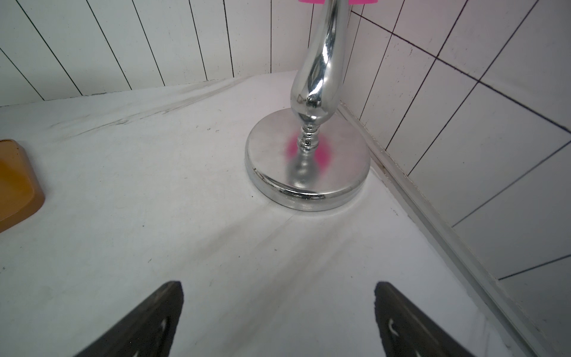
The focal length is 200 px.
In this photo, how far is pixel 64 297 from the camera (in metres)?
0.157

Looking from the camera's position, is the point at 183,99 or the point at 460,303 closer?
the point at 460,303

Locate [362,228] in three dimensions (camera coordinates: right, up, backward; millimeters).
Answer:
(85, -47, -199)

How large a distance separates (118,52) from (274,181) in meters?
0.346

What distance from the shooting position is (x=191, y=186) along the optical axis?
0.229 metres

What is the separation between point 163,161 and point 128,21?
0.762 feet

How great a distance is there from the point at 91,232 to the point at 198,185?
4.11 inches

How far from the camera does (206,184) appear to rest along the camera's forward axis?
0.233 meters

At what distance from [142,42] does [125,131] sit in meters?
0.151

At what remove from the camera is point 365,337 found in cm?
14.5

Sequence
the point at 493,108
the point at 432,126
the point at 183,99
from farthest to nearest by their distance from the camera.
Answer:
the point at 183,99, the point at 432,126, the point at 493,108

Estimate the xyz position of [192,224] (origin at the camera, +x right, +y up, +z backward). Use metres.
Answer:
(-0.085, -0.042, -0.199)

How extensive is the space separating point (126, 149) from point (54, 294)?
0.166 m

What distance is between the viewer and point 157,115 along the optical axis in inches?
12.59

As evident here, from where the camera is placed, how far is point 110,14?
301 millimetres

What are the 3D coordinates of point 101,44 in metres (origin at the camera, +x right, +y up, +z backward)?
(-0.284, 0.202, -0.321)

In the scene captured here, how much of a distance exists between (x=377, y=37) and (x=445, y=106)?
16.6 centimetres

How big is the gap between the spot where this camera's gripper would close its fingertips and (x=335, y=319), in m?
0.086

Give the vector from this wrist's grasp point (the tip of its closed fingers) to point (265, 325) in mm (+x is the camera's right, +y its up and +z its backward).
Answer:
(-10, -51, -53)

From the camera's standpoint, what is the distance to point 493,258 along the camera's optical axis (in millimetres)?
219

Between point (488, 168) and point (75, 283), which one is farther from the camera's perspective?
point (488, 168)

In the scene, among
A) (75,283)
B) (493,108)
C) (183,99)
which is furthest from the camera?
(183,99)

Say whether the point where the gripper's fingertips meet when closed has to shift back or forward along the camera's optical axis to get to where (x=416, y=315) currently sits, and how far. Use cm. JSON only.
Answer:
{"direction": "back", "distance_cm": 2.4}

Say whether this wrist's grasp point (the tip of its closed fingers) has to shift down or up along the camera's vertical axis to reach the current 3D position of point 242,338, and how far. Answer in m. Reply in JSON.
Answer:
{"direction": "down", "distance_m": 0.056}

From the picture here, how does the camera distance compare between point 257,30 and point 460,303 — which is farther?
point 257,30

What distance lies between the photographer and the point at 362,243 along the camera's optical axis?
0.625 ft

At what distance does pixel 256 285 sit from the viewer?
0.544 ft
